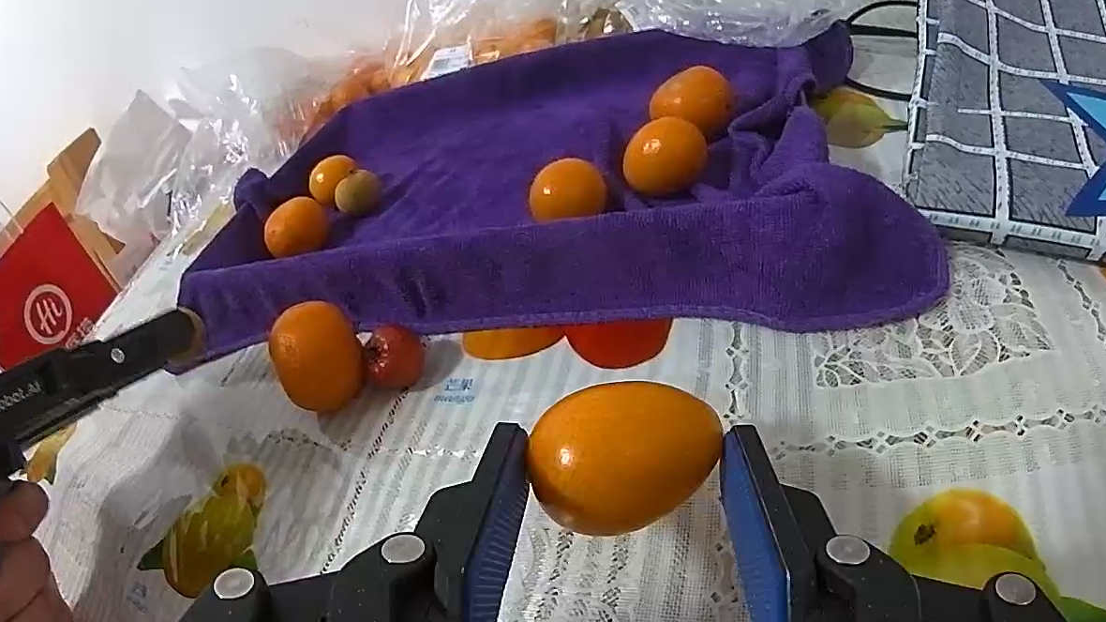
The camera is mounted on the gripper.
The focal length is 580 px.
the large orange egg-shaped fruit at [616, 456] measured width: 0.038 m
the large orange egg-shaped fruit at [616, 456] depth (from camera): 0.104 m
